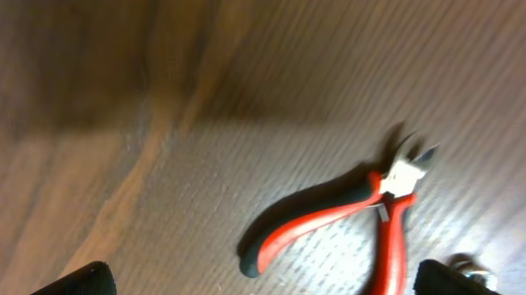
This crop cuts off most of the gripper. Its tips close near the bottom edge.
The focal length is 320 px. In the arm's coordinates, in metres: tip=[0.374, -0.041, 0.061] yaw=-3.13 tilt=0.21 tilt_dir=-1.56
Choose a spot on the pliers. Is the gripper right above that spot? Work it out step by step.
Pliers: pixel (385, 189)
Where the gripper would land: (258, 207)
Offset right in the picture ≈ 0.059 m
Offset up in the picture ≈ 0.013 m
Picture right, in the arm's axes = (cos(yaw), sin(yaw)) = (cos(-3.13), sin(-3.13)) = (-1.000, -0.012)
Picture up, in the arm's axes = (-sin(yaw), cos(yaw)) = (0.012, -1.000)
Move = offset right · picture right + offset up · picture up = 0.059 · (-1.000, -0.012) + 0.013 · (0.012, -1.000) = (-0.059, -0.014) m
New position = tip + move = (0.374, -0.041) + (-0.059, -0.014) = (0.315, -0.055) m
Distance to move = √((-0.059)² + (-0.014)²) = 0.061 m
Lined up (within 0.02 m)? 0.061 ≥ 0.02, so no
